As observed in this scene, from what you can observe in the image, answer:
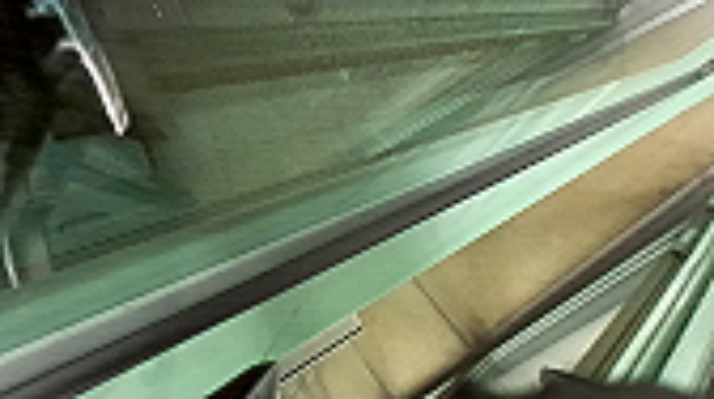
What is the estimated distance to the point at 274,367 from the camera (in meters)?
0.11

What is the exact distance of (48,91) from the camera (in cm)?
13.8

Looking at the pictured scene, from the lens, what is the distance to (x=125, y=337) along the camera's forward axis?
0.17 m

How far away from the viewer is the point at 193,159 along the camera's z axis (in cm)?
18.7

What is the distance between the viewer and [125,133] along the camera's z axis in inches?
6.50

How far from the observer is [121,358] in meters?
0.17

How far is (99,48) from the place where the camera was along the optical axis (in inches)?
5.97

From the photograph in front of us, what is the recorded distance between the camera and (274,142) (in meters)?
0.21
